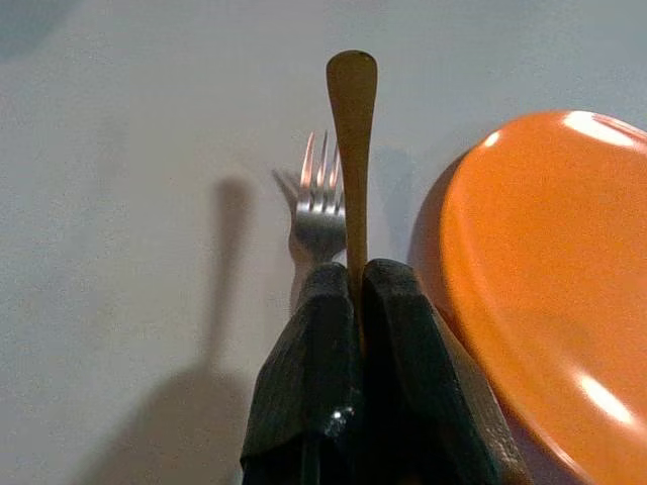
The depth of pixel column 256, row 127 minus the depth of the gold utensil handle located at column 352, row 152 comes out to 4.5 inches.
The estimated depth of pixel column 130, row 226 from the camera is 6.7 inches.
The offset in depth of pixel column 427, row 271 relative to pixel column 66, row 300 is 1.2 inches.
When pixel column 353, row 226 and the fork located at column 319, row 217 are compared by distance to the camera, the closer is pixel column 353, row 226.
The image puts pixel column 37, row 223 at a depth of 6.5 inches.
The fork located at column 319, row 217 and the gold utensil handle located at column 352, row 152 sit about 3.1 inches from each other.
Straight-line distance, pixel column 427, row 271 to pixel column 37, row 223: 6.4 inches.
By my estimate, pixel column 123, row 469 is 4.7 inches from the camera.
